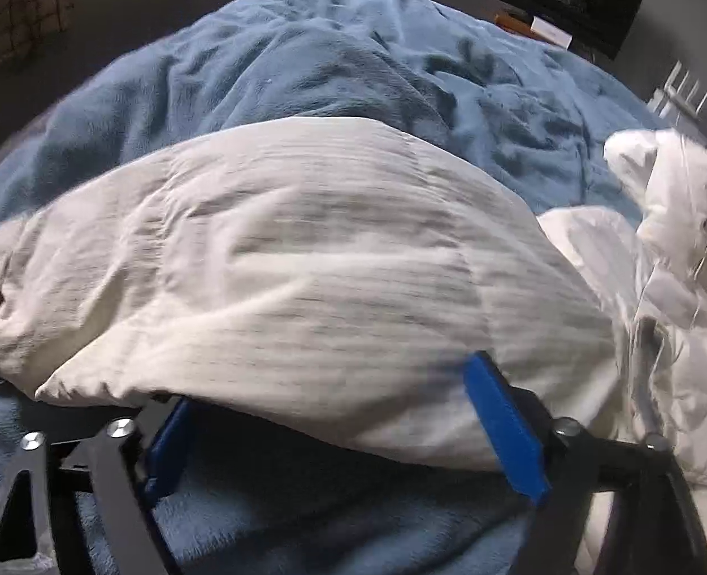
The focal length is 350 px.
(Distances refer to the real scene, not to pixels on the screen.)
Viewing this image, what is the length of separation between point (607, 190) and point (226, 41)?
0.517 metres

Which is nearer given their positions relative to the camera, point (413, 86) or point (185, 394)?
point (185, 394)

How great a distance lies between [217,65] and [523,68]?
0.492 metres

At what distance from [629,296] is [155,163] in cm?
37.4

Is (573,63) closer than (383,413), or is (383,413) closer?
(383,413)

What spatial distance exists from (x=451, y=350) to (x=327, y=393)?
1.93 inches

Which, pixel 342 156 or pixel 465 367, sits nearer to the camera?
pixel 465 367

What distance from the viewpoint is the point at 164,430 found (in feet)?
0.239

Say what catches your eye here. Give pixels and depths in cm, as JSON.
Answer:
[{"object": "outstretched sleeve", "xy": [261, 258], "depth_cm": 13.0}]

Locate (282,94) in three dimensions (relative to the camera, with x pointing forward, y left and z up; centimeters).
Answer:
(23.4, 5.4, 14.7)

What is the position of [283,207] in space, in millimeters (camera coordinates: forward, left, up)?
(139, 29, 33)

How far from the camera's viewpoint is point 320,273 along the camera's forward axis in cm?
12.4

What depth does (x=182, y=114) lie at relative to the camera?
0.877 feet

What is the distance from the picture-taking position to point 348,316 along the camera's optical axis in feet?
0.387

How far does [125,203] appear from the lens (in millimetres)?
153

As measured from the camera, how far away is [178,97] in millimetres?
272

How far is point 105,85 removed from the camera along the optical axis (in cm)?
25.3

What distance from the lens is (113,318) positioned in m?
0.126
